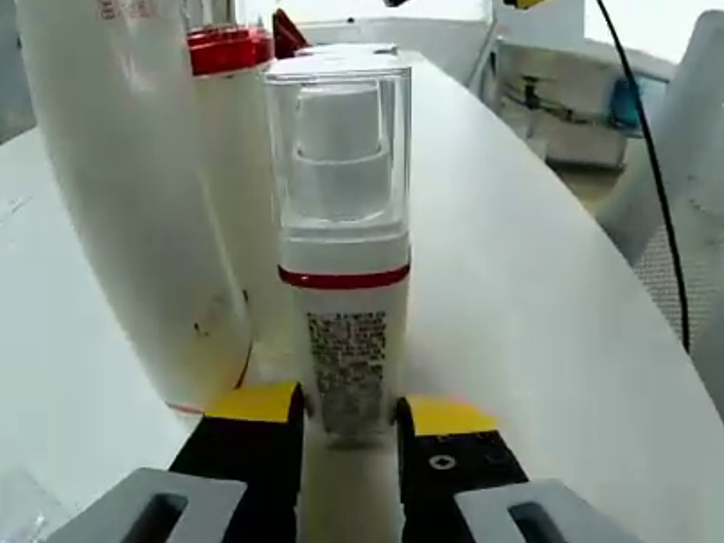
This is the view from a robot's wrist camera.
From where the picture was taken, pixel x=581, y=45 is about 73.2in away.
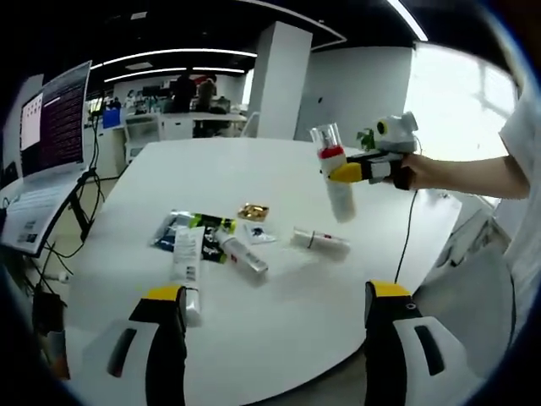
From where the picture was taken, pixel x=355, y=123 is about 100.5in away.
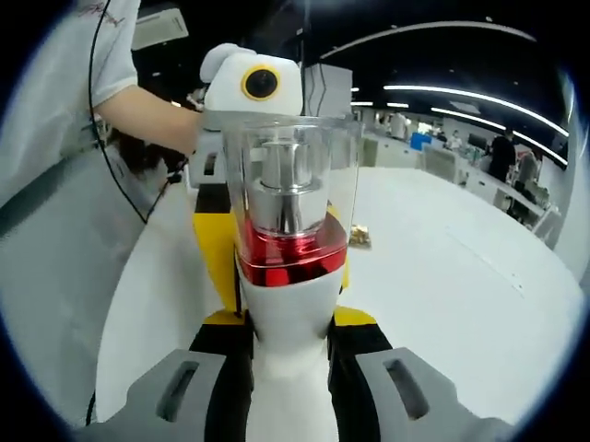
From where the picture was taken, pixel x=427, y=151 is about 59.1in away.
